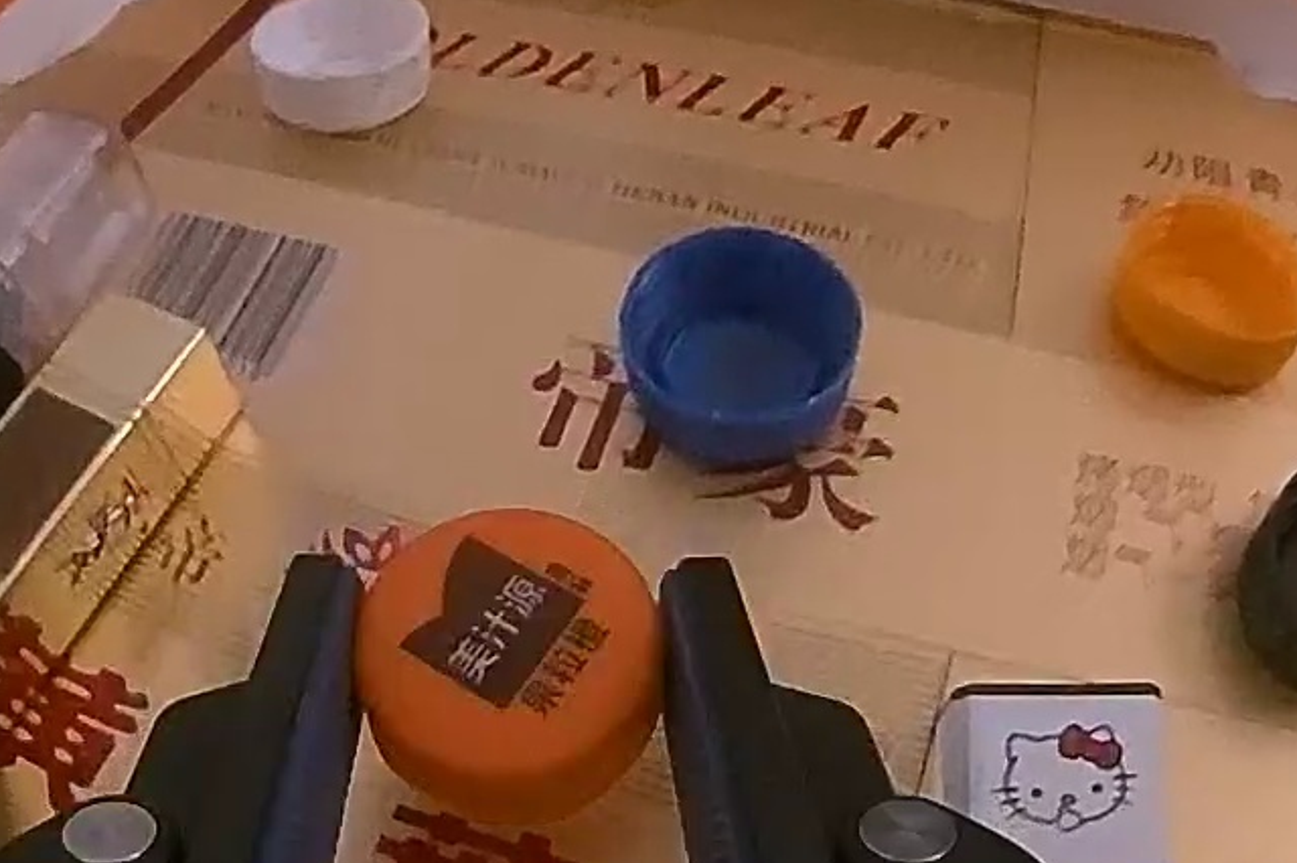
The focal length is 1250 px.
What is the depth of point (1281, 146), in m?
0.191
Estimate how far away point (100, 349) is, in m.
0.158
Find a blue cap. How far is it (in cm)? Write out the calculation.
Location: (740, 321)
Endpoints: (619, 346), (858, 346)
Size in pixels = 858 - 619 = 239 px
Physical size ≈ 3.0 cm
Depth = focal length * physical size / size in pixels = 1250 * 3.0 / 239 = 15.7 cm
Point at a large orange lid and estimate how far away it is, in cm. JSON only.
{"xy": [503, 659], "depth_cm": 11.0}
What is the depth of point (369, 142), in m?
0.207
